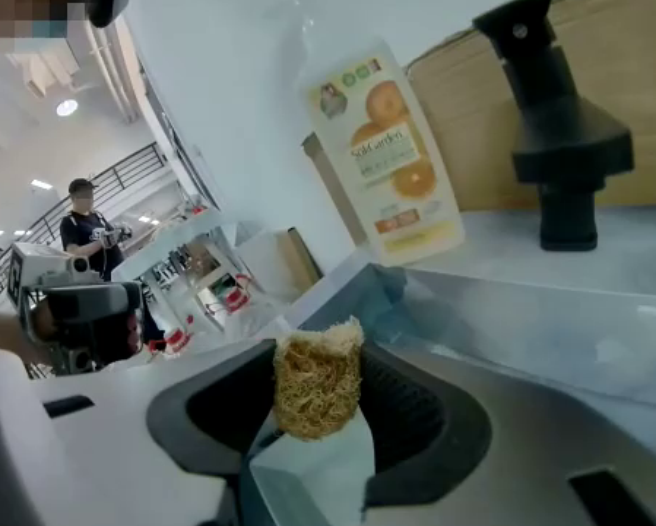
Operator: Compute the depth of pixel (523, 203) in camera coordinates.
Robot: Pixel (523, 203) sits about 198 mm away.
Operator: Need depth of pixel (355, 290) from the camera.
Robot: 269 mm or so.
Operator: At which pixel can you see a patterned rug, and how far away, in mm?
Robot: The camera can't see the patterned rug from here.
